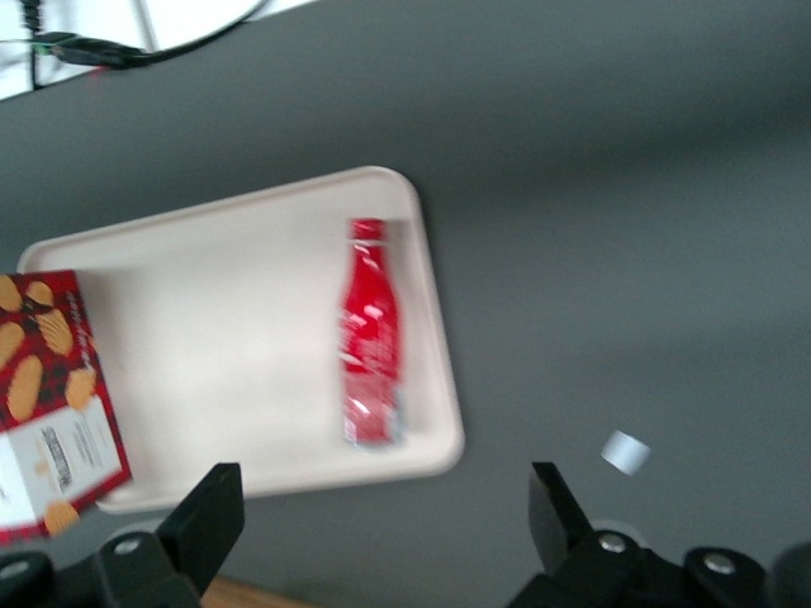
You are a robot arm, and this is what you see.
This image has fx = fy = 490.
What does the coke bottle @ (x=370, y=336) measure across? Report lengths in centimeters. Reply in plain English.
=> My estimate is 4.8 centimeters.
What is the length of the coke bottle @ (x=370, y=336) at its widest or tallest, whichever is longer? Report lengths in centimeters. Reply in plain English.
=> That's around 18.8 centimeters.
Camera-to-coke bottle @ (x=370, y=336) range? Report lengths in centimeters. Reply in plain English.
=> Maybe 39.8 centimeters.
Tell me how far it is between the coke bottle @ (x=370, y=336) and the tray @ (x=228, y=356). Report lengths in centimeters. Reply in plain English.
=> It's about 14.9 centimeters.
